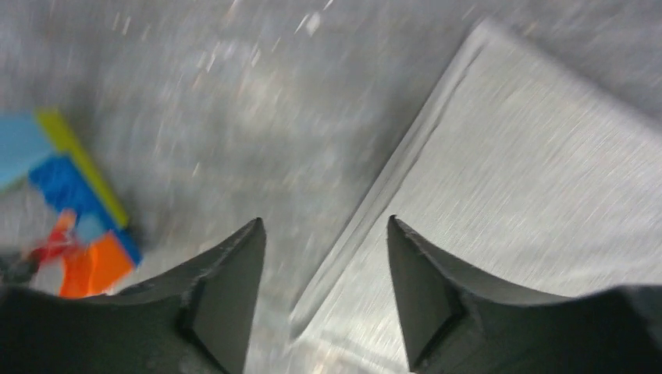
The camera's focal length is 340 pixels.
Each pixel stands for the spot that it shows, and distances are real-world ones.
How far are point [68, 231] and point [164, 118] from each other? 9.6 centimetres
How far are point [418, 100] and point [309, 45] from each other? 7.7 centimetres
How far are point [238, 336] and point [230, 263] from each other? 2.7 centimetres
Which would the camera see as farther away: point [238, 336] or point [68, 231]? point [68, 231]
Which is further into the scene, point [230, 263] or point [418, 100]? point [418, 100]
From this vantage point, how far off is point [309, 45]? 21.1 centimetres
